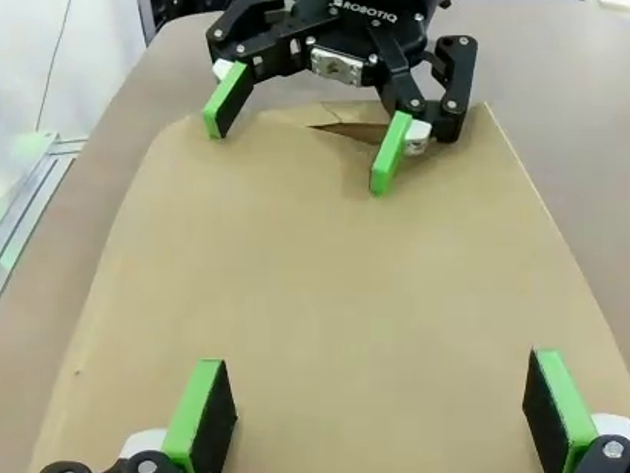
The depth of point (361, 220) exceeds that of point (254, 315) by seven centimetres.
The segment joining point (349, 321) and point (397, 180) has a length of eleven centimetres.
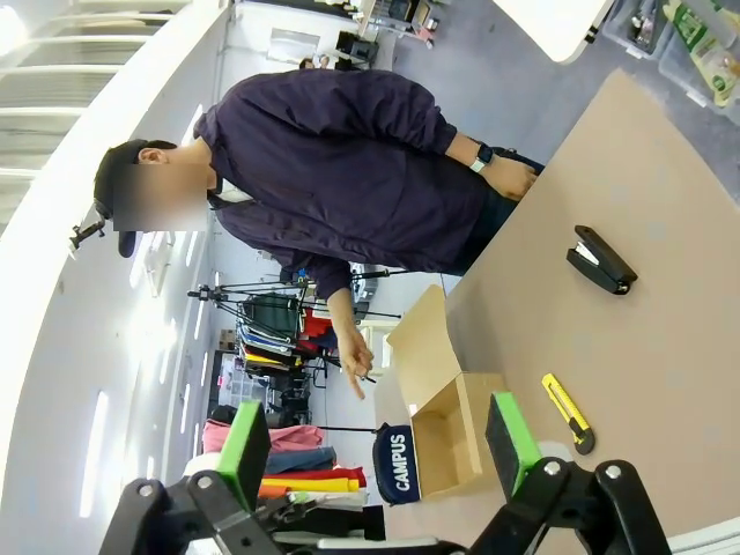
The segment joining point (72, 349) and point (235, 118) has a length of two hundred seventy-seven centimetres.
